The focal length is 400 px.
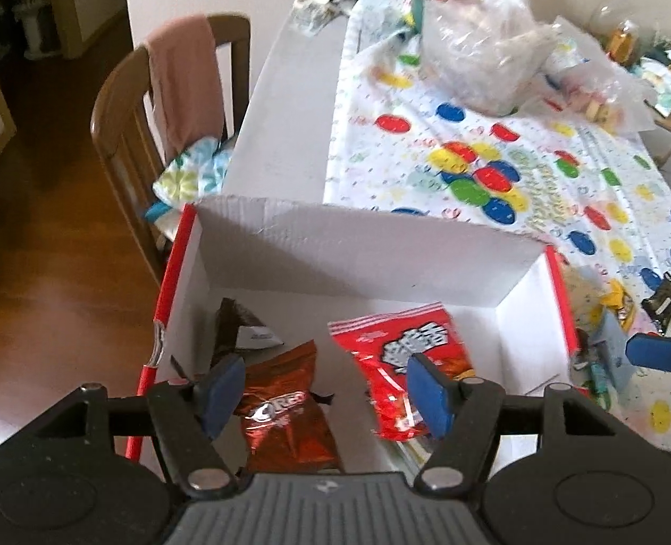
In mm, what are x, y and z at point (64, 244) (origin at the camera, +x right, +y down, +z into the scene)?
(-953, -94, 1164)

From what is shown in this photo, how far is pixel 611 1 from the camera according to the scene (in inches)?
27.17

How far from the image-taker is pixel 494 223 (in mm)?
431

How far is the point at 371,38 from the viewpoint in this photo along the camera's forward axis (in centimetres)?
63.7

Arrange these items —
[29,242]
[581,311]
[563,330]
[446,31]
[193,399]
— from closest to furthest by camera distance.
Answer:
[193,399], [563,330], [581,311], [446,31], [29,242]

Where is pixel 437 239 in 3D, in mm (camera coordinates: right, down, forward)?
(75, -25, 288)

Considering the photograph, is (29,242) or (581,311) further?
(29,242)

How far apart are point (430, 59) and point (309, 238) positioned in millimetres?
429

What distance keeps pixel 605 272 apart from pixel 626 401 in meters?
0.168

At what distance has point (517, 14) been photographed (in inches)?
17.98

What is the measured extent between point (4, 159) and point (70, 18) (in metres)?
1.068

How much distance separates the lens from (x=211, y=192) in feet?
2.175

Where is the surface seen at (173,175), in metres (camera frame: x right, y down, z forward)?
(-0.290, -0.174, 0.660)

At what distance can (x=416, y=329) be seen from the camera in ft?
0.945

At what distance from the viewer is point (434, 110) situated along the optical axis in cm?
54.0

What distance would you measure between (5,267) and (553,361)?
1.588m

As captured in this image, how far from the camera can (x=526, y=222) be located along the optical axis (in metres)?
0.443

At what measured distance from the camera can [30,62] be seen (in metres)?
1.859

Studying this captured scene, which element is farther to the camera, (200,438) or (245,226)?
(245,226)

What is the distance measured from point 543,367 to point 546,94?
0.630m

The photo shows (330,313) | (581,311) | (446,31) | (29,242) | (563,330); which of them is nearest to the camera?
(563,330)

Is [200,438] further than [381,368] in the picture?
No

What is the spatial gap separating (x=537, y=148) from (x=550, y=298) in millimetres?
361
